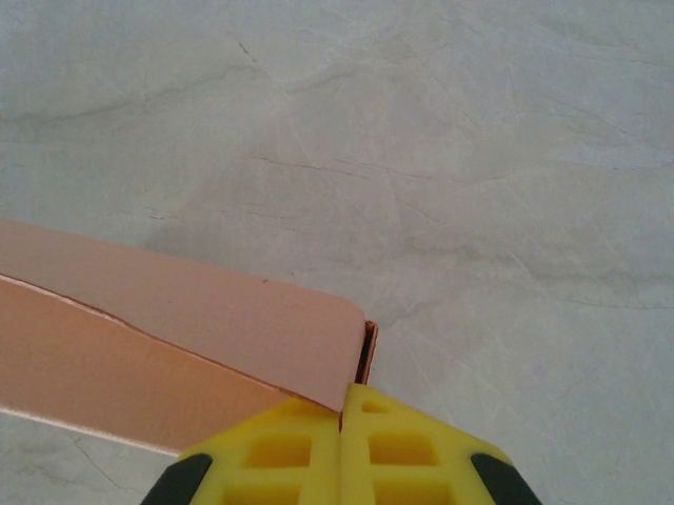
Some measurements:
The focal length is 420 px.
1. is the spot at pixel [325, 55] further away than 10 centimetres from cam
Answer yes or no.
Yes
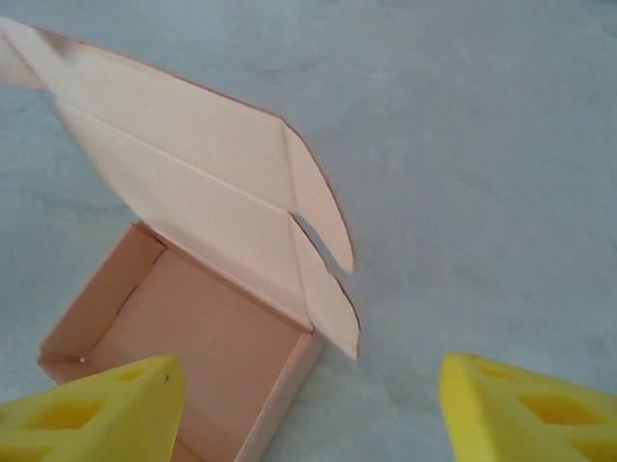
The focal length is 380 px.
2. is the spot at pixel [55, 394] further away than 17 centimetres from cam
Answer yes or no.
No
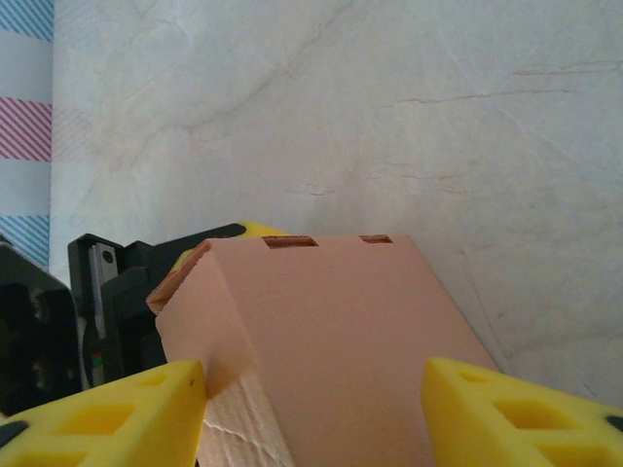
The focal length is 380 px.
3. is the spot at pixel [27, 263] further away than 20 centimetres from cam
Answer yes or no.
No
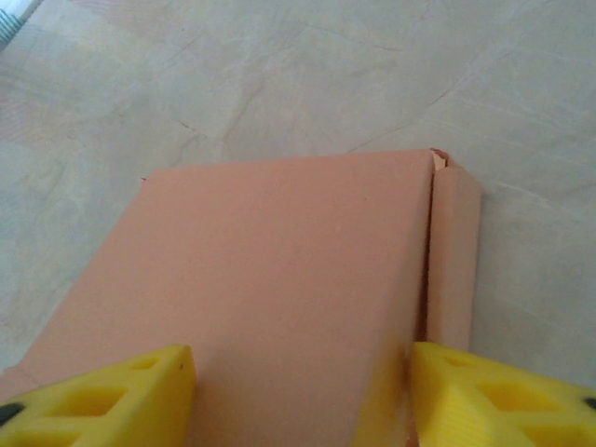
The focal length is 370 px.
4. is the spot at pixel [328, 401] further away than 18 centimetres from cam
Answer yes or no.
No
